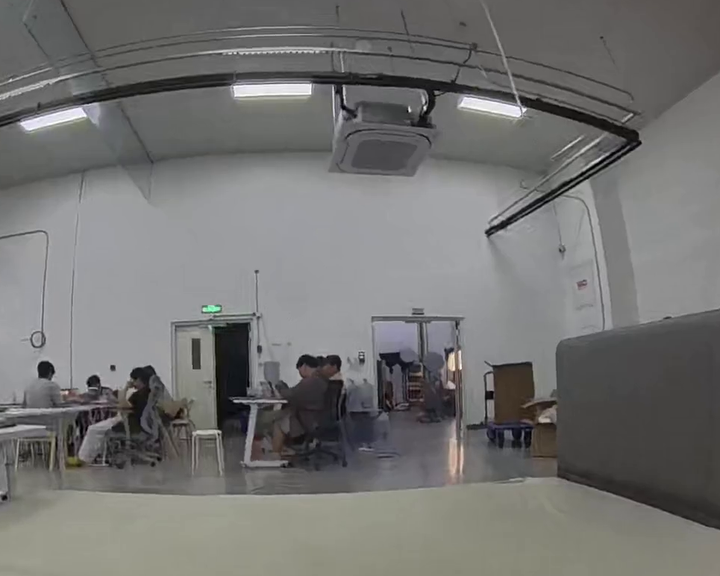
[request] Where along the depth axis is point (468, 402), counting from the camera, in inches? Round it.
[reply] Around 297 inches.
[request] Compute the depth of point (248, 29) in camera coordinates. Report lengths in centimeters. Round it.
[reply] Around 468 centimeters.
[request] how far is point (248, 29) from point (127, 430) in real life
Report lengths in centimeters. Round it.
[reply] Around 503 centimeters.
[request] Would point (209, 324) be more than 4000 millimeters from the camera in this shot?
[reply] Yes.
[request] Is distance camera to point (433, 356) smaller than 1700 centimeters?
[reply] Yes.
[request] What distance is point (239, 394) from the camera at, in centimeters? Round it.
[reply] Around 686 centimeters.
